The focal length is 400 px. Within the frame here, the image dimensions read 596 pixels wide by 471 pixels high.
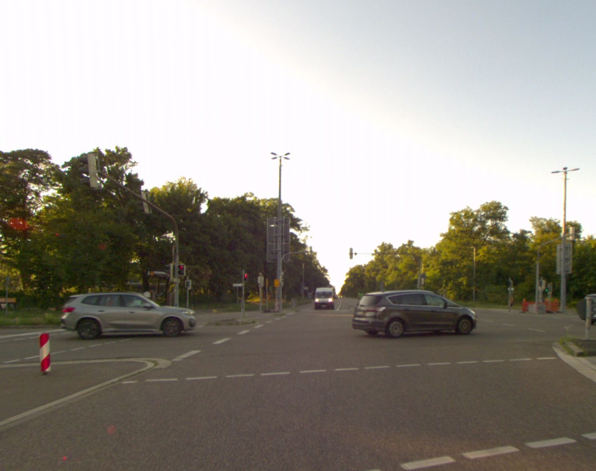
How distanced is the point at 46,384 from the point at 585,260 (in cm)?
6398

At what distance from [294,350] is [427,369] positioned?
4.38 meters

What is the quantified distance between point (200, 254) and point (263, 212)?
26.3 metres

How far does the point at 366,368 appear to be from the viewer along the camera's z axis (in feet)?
27.5

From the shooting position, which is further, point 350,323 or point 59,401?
point 350,323

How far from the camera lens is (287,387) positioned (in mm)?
6784

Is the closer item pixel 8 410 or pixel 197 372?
pixel 8 410

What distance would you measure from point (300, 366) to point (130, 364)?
165 inches

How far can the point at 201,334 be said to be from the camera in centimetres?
1577

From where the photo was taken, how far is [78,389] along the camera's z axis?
22.6 feet

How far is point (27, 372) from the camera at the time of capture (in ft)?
28.7

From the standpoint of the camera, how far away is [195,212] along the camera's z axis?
4866cm

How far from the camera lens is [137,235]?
4372 cm

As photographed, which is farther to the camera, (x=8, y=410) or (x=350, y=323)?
(x=350, y=323)

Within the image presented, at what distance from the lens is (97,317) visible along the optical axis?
1353 centimetres

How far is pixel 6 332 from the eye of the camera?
17.0 m

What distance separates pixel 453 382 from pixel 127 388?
5.95m

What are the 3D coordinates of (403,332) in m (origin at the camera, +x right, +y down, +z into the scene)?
(3.57, 3.25, 13.08)

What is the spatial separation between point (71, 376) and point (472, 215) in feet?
253

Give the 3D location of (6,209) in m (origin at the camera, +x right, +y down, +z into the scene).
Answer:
(-35.25, -2.78, 51.09)

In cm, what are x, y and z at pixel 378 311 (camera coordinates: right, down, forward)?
(267, 252, 1291)

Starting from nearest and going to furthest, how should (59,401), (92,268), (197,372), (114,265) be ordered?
(59,401), (197,372), (92,268), (114,265)

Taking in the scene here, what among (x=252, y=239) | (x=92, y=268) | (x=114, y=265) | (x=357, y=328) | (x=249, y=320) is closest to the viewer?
(x=357, y=328)
